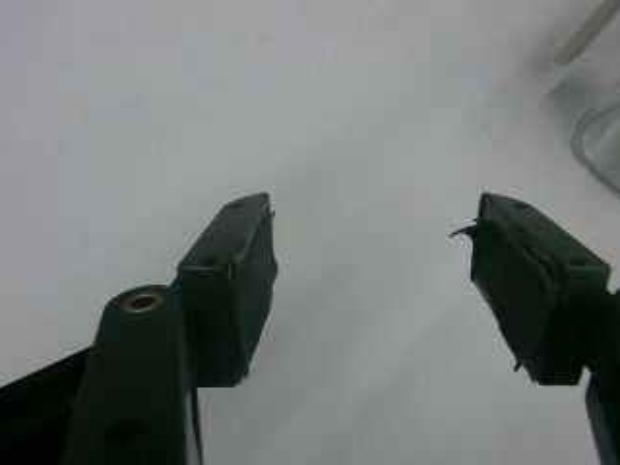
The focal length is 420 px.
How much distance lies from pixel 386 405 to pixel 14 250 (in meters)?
0.195

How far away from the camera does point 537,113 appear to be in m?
0.261

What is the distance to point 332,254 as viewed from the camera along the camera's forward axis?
220mm

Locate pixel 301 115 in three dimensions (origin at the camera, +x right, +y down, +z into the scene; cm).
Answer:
(-0.5, -7.0, 25.3)

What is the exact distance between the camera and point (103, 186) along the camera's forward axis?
23.1 cm

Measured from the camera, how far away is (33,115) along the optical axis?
0.247m

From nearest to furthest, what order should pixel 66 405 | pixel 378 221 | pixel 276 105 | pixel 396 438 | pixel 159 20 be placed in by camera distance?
pixel 66 405, pixel 396 438, pixel 378 221, pixel 276 105, pixel 159 20

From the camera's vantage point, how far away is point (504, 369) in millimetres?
200

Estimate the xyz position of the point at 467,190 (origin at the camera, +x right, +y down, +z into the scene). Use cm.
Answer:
(9.2, -2.4, 23.8)

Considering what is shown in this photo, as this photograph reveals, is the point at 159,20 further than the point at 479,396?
Yes

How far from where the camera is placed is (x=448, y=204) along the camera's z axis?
23.4cm

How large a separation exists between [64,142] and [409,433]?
23.4cm

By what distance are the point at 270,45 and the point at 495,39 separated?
15.7 cm

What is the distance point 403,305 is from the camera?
211mm

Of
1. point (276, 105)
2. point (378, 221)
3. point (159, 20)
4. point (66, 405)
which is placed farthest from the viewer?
point (159, 20)

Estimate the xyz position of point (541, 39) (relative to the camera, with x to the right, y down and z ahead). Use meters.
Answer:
(0.166, -0.139, 0.286)

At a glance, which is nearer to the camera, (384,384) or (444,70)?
(384,384)

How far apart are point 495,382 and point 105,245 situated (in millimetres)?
204

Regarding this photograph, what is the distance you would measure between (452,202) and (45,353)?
21.6 cm

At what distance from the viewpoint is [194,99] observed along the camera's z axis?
255 mm

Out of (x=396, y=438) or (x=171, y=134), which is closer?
(x=396, y=438)

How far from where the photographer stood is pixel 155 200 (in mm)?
229

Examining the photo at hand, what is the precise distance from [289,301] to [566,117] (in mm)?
215
